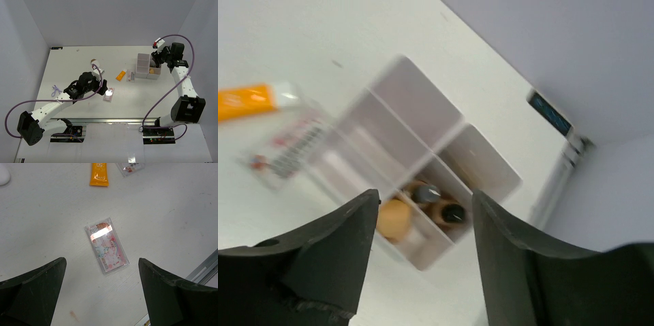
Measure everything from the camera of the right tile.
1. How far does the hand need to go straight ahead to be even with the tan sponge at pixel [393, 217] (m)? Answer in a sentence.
The approach depth from the fingertips to the tan sponge at pixel [393, 217] is about 0.064 m.
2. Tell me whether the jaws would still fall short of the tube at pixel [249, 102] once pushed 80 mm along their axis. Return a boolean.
True
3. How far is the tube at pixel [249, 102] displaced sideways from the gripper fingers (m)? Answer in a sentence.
The side-to-side move that centers the gripper on the tube at pixel [249, 102] is 0.224 m left.
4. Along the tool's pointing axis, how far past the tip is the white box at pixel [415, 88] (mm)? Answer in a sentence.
In the pointing direction, the distance still to close between the jaws and the white box at pixel [415, 88] is 163 mm.
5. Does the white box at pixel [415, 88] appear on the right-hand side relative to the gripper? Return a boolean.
False
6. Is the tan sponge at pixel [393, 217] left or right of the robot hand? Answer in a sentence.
To grasp the tan sponge at pixel [393, 217], the jaws have to slide left.
